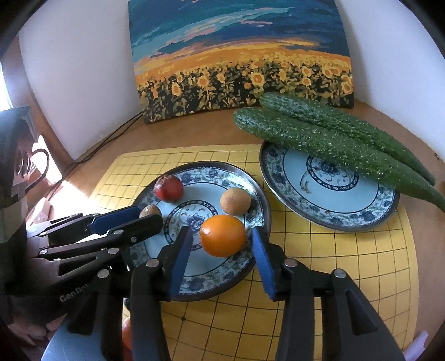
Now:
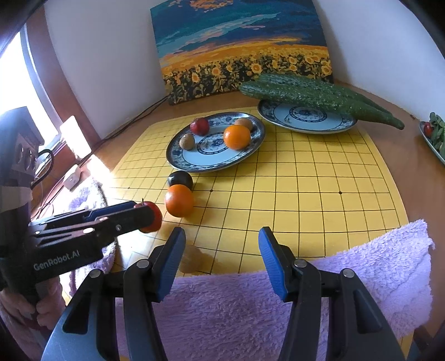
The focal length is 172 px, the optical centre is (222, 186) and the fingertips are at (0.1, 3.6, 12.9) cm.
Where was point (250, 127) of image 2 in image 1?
[246, 207]
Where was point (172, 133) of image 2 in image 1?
[143, 172]
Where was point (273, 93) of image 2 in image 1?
[286, 137]
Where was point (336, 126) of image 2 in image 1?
[370, 202]
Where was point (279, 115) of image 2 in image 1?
[292, 172]
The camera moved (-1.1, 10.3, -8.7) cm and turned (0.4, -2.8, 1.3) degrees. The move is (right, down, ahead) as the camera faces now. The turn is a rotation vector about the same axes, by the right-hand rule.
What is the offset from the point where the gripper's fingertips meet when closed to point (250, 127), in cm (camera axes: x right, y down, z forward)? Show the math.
In image 1: (246, 207)
Lens distortion: small
Without the rotation = (246, 207) rotated by (-0.4, 2.8, -1.3) degrees = (255, 208)
Shift in y = 208 - 127 = 81 px
Pixels from centre = 208 - 186 = 22 px
Depth = (focal length * move down - pixels from centre * move ahead) / shift = (172 * 10.3 - 22 * (-8.7)) / 81 = (1771.6 - (-191.4)) / 81 = 1963 / 81 = 24.2 cm
Right of the camera ≈ 4.1 cm
Down from the camera ≈ -8.8 cm
From the fingertips = (right, down, depth) - fingertips = (4.1, -8.8, 24.2) - (0.1, 3.6, 12.9) = (4.0, -12.4, 11.3) cm
If I closed now, would that point be between the fingertips? no
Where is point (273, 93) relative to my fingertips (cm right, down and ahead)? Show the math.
In image 1: (286, 137)
Lens distortion: too large to triangulate
Depth ≈ 24.4 cm
Right of the camera ≈ 8.3 cm
Down from the camera ≈ -15.3 cm
From the fingertips = (right, down, depth) - fingertips = (8.3, -15.3, 24.4) - (0.1, 3.6, 12.9) = (8.2, -18.9, 11.5) cm
If I closed now, would that point be between the fingertips? no
